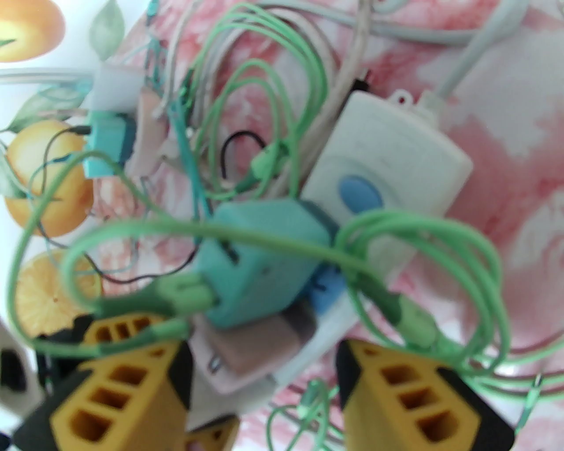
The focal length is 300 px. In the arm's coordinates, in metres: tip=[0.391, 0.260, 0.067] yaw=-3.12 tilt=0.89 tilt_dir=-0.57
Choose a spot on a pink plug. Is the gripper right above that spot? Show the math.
Pink plug: pixel (260, 348)
Where the gripper would land: (333, 326)
Error right in the picture ~ -0.013 m
Error up in the picture ~ -0.003 m
Picture right, in the arm's axes = (cos(yaw), sin(yaw)) = (cos(-3.12), sin(-3.12)) = (-1.000, -0.022)
Picture up, in the arm's axes = (-sin(yaw), cos(yaw)) = (0.022, -1.000)
Move = error right * picture right + error up * picture up = -0.013 * (-1.000, -0.022) + (-0.003) * (0.022, -1.000) = (0.013, 0.003) m
New position = tip + move = (0.391, 0.260) + (0.013, 0.003) = (0.404, 0.263) m
Length of the move = sqrt(0.013**2 + 0.003**2) = 0.013 m
Lined up (within 0.02 m)? 0.013 < 0.02, so yes
